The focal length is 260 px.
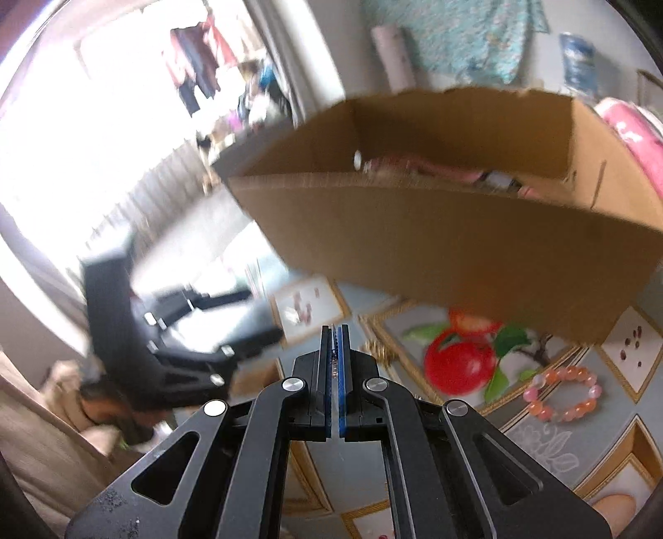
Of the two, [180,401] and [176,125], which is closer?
[180,401]

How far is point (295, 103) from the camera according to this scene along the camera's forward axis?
145.6 centimetres

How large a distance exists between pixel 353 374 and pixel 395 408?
2.5 cm

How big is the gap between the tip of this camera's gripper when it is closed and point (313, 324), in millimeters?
75

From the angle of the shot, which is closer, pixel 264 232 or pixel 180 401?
pixel 180 401

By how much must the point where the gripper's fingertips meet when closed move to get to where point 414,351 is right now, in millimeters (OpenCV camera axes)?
(49, 16, 28)

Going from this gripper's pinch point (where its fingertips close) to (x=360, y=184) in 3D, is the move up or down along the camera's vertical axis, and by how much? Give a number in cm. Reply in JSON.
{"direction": "up", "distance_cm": 7.8}

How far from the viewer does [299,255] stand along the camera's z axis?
0.707 feet

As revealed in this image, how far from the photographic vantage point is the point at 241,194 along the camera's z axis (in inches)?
7.03

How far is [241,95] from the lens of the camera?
1555 mm

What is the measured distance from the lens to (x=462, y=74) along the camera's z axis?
1.13 metres

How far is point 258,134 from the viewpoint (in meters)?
1.21

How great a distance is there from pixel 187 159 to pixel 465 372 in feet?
8.23

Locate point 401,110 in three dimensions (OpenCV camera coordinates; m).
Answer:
(0.075, -0.196, 0.255)

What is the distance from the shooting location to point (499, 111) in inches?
7.47

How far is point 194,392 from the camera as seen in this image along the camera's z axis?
0.12 metres

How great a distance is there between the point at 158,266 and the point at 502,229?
196.3cm

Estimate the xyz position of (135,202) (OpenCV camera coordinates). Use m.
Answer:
(-1.747, -0.610, 1.606)

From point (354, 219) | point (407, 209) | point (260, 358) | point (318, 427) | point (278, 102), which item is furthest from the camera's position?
point (278, 102)

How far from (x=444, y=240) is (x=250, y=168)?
0.17 metres

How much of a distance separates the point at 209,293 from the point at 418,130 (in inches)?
11.64

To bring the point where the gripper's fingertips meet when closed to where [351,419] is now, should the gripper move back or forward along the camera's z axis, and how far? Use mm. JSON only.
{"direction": "back", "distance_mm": 61}

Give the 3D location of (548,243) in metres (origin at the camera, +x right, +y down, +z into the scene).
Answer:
(0.088, -0.012, 0.080)

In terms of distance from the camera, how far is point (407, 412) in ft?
0.21

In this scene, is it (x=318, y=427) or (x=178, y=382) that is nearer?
(x=318, y=427)

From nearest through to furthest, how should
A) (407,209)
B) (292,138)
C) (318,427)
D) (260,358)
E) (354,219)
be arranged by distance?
(318,427) → (407,209) → (354,219) → (260,358) → (292,138)

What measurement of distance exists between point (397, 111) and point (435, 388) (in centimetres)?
29.3
